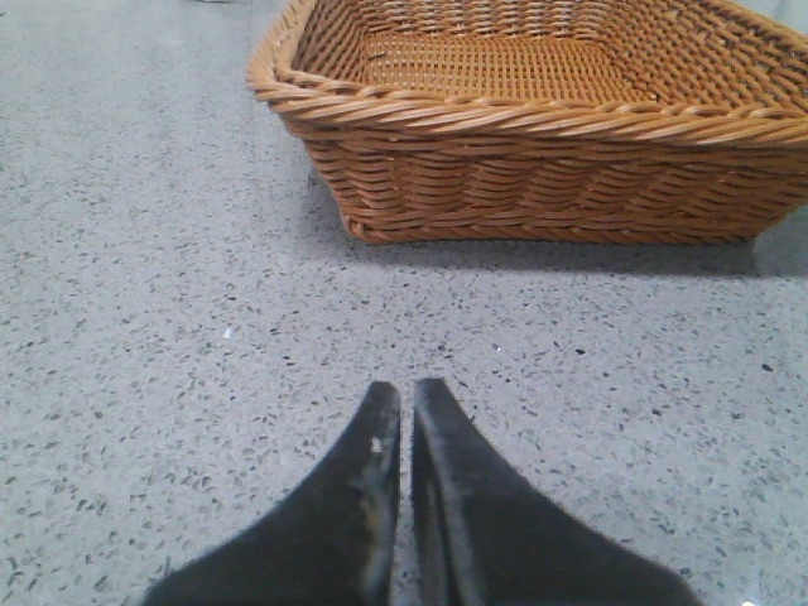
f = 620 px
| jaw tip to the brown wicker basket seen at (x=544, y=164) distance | 4.5 inches |
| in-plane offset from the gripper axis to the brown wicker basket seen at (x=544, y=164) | right 1.8 inches, up 1.4 inches |
